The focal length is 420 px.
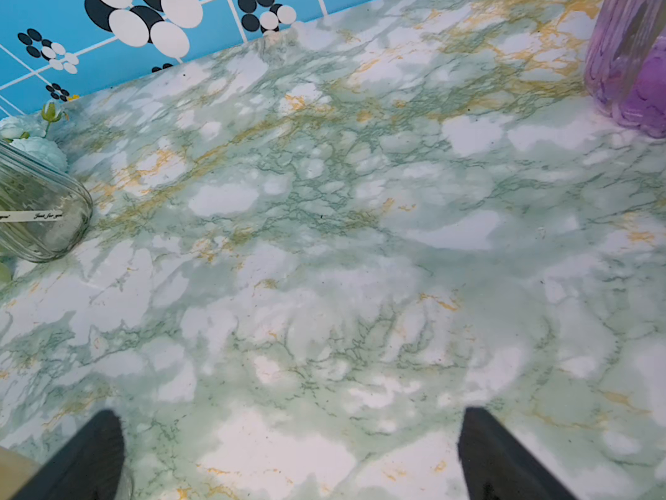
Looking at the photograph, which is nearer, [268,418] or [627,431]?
[627,431]

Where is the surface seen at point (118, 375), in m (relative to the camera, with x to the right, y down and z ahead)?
(-0.187, 0.101, 0.357)

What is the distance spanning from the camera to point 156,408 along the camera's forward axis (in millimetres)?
333

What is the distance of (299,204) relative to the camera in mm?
380

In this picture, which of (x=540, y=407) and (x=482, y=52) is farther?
(x=482, y=52)

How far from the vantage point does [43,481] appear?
68 millimetres

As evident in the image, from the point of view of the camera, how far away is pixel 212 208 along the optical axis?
0.412m

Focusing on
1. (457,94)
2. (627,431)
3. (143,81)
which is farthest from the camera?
(143,81)

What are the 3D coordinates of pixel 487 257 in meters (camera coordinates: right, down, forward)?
(0.106, 0.002, 0.312)

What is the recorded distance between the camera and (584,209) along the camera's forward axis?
1.011 ft

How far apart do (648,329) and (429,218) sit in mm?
139

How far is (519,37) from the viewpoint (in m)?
0.392

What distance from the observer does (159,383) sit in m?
0.342

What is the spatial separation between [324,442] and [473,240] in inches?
6.55

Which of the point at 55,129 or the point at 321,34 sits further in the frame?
the point at 55,129

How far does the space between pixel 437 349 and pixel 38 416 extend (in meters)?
0.348

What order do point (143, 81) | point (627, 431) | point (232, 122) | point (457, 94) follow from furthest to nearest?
point (143, 81)
point (232, 122)
point (457, 94)
point (627, 431)

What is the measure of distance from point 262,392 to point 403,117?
0.254 metres

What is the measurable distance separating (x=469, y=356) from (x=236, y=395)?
0.165 m

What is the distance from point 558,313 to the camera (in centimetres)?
28.5

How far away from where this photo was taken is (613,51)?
0.972ft

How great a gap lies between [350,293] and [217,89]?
322mm

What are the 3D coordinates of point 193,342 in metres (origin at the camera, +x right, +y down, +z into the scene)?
(-0.118, 0.071, 0.350)
